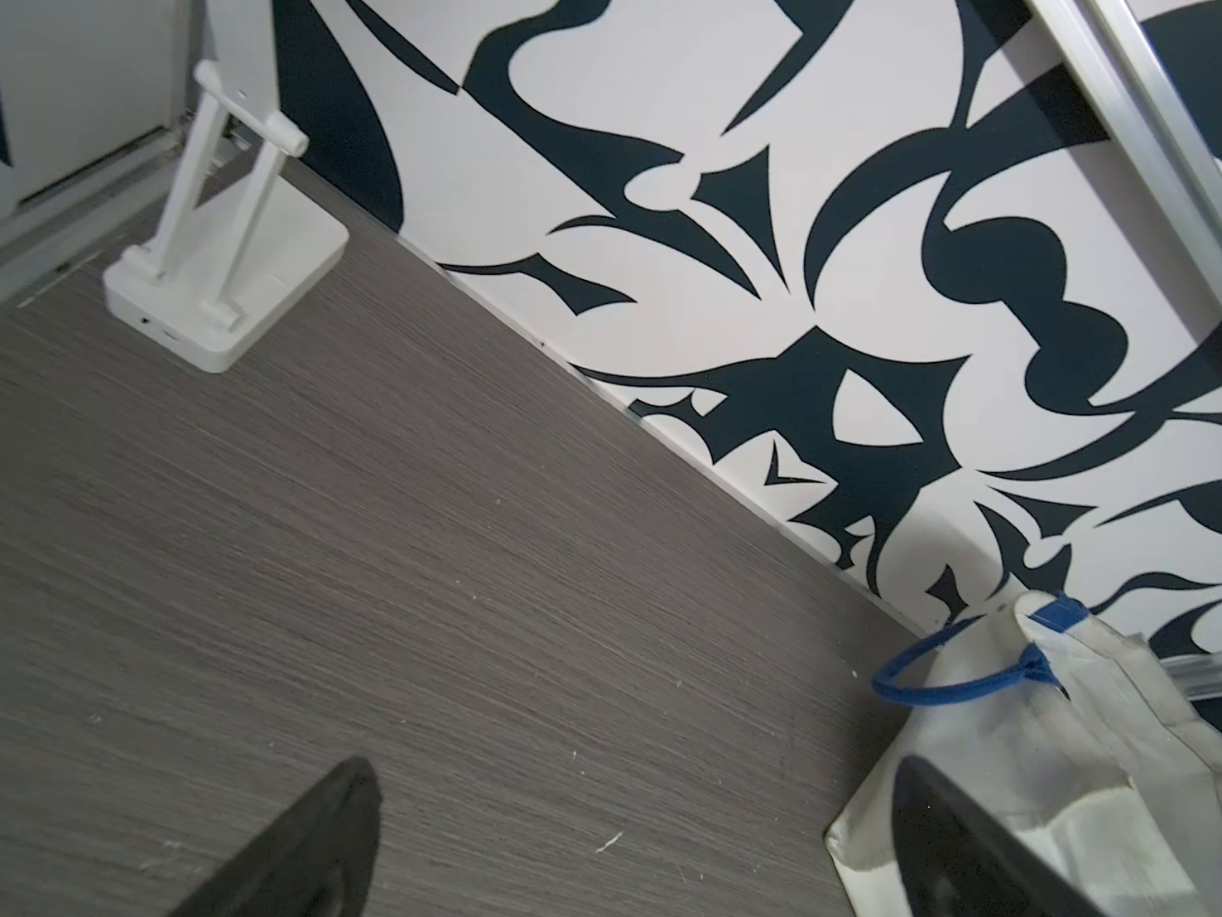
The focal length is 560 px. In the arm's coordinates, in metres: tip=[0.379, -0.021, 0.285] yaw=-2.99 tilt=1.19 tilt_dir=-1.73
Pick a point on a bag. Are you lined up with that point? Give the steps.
Bag: at (1073, 740)
Spot straight below the gripper: (287, 862)
Error right in the picture ≈ 0.417 m
Error up in the picture ≈ 0.066 m
Picture right, in the arm's axes = (cos(yaw), sin(yaw)) = (cos(-2.99), sin(-2.99)) = (-0.989, -0.151)
Picture up, in the arm's axes = (-sin(yaw), cos(yaw)) = (0.151, -0.989)
Move = error right * picture right + error up * picture up = 0.417 * (-0.989, -0.151) + 0.066 * (0.151, -0.989) = (-0.402, -0.128) m
Target = tip + move = (0.379, -0.021) + (-0.402, -0.128) = (-0.023, -0.149) m
Distance to move = sqrt((-0.402)^2 + (-0.128)^2) = 0.422 m
Lined up (within 0.02 m)? 0.422 >= 0.02, so no
